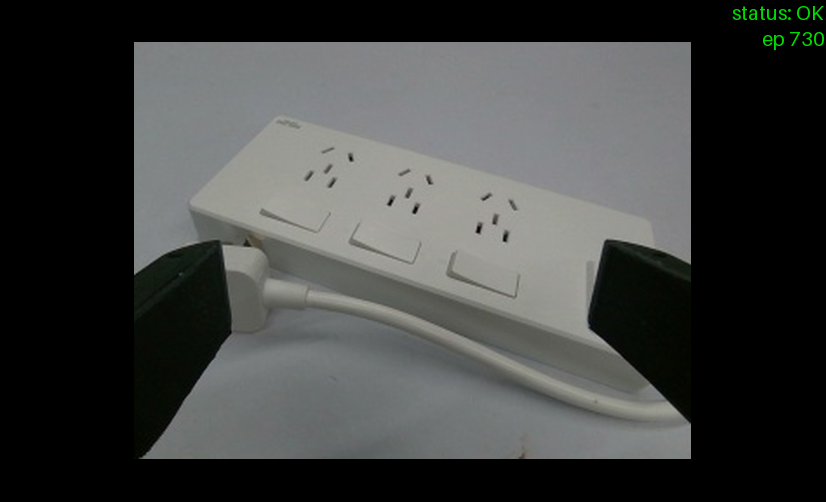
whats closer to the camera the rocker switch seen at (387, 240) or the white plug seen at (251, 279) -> white plug
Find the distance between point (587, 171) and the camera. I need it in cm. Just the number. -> 26.4
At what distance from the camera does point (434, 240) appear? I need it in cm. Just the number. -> 17.2
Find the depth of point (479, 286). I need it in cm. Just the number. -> 15.9
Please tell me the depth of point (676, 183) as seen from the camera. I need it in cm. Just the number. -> 26.7
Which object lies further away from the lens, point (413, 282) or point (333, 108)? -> point (333, 108)
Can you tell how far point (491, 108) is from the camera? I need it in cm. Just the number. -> 30.1
